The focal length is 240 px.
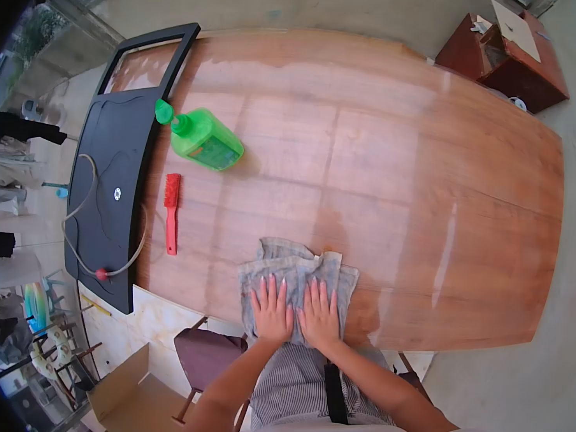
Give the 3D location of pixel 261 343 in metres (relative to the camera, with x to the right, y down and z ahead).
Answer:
(-0.065, 0.270, 0.457)

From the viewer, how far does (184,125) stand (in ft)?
1.13

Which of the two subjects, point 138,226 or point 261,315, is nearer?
point 261,315

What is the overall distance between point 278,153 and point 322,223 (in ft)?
0.64

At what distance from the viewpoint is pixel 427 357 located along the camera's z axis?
45.64 inches

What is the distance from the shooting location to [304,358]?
524mm

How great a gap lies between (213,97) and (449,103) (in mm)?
648

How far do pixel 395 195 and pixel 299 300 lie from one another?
33.2cm

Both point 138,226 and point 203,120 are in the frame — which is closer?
point 203,120

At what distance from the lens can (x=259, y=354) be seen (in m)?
0.45

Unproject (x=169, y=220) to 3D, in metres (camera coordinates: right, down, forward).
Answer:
(-0.316, 0.012, 0.581)

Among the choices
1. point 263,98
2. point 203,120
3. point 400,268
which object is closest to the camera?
point 203,120

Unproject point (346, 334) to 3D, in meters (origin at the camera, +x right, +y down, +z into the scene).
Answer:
(0.137, 0.295, 0.526)

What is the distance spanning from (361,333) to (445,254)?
29.1cm

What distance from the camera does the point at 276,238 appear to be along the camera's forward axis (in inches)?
21.71

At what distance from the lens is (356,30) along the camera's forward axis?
119.5 centimetres

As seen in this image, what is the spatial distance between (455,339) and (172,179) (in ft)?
2.95

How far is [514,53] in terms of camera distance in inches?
14.83

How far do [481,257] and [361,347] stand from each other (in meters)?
0.40

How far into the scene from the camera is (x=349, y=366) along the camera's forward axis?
1.377ft

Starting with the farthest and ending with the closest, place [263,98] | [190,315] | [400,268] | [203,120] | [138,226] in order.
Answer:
[190,315]
[138,226]
[263,98]
[400,268]
[203,120]

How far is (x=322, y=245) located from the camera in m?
0.54
